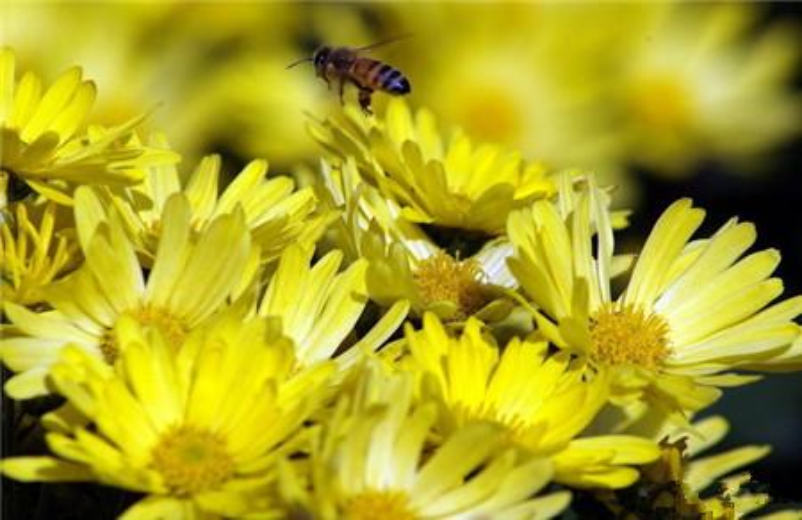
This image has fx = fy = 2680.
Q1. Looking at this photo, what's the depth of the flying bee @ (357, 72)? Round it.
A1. 0.43 m

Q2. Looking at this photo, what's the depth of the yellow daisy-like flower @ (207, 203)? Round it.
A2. 0.37 m

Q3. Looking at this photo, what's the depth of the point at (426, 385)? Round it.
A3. 0.31 m

